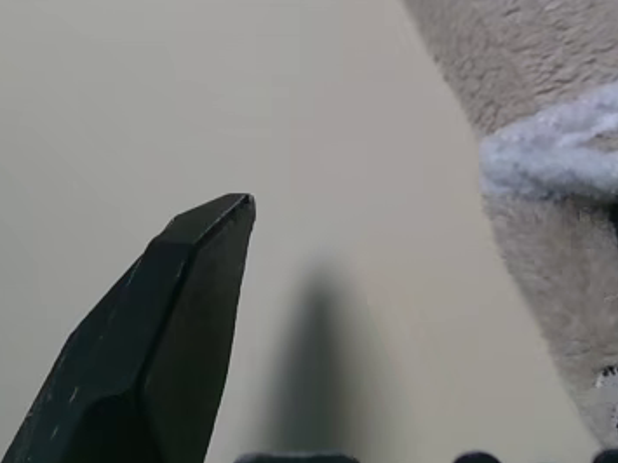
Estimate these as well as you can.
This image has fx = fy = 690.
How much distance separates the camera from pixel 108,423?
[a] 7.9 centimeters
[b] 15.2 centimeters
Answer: [a]
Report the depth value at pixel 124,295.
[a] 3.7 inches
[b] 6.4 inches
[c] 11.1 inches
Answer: [a]
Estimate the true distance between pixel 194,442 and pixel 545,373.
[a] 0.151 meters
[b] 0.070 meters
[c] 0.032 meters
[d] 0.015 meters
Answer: [b]
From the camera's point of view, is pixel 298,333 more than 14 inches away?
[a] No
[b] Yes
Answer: [a]
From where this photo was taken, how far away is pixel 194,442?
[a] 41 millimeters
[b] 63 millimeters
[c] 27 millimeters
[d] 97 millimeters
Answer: [d]
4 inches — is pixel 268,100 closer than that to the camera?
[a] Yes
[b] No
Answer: [b]
